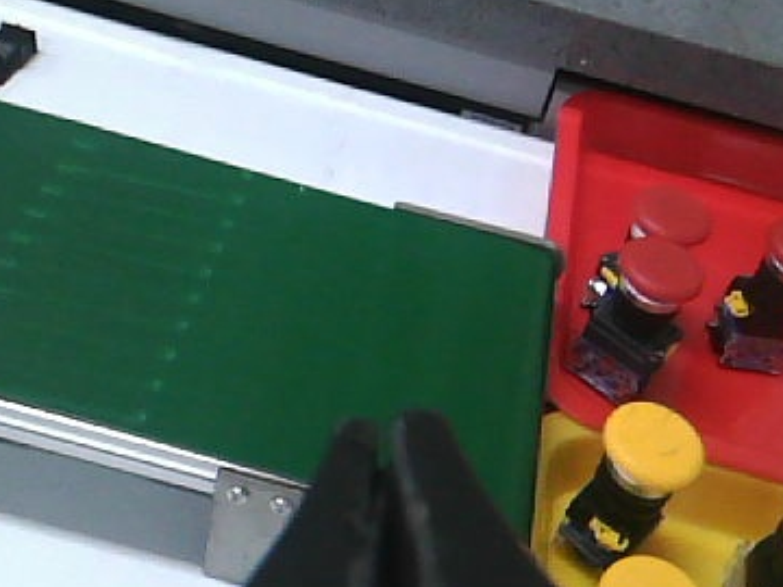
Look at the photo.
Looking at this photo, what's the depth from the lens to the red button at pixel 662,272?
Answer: Somewhere near 0.464 meters.
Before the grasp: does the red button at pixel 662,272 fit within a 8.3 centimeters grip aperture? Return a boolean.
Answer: true
